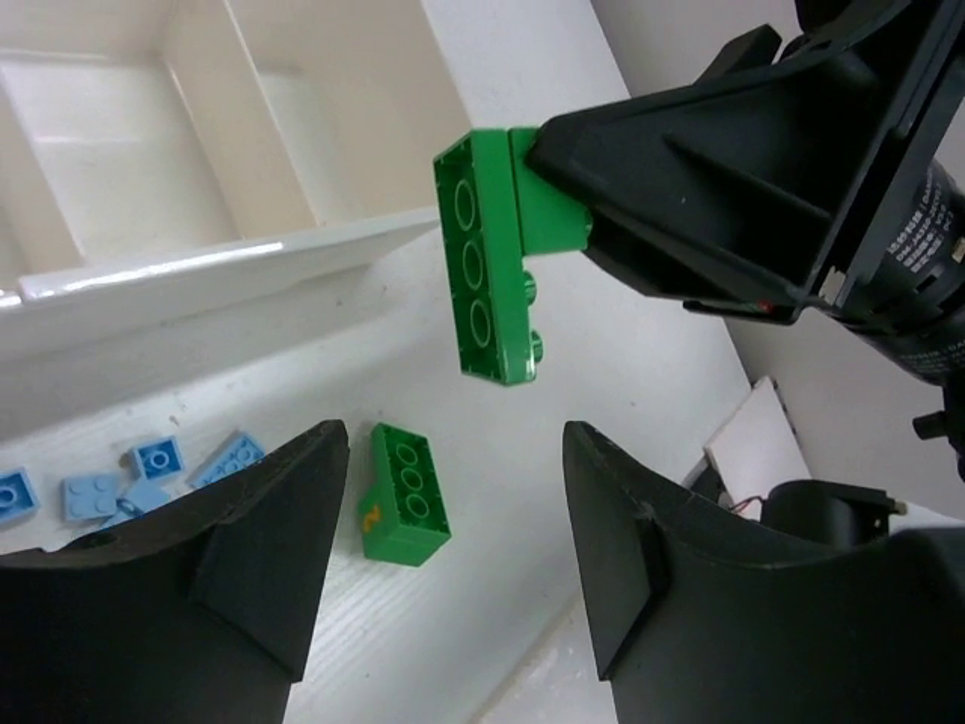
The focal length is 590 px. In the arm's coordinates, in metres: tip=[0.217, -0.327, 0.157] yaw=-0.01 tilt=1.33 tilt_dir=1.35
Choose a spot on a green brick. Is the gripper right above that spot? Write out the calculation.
Green brick: pixel (403, 521)
Where the gripper would land: (248, 502)
Offset right in the image ≈ 0.064 m
Offset up in the image ≈ -0.006 m
Image right, in the arm's axes = (cos(yaw), sin(yaw)) = (cos(-0.01), sin(-0.01)) = (1.000, -0.010)
Image up, in the arm's axes = (-sin(yaw), cos(yaw)) = (0.010, 1.000)
Move = offset right · image right + offset up · image up = 0.064 · (1.000, -0.010) + (-0.006) · (0.010, 1.000) = (0.064, -0.007) m
Goal = tip + move = (0.217, -0.327) + (0.064, -0.007) = (0.281, -0.334) m
Distance to move = √(0.064² + (-0.007)²) = 0.064 m
Lined up (within 0.02 m)? 0.064 ≥ 0.02, so no
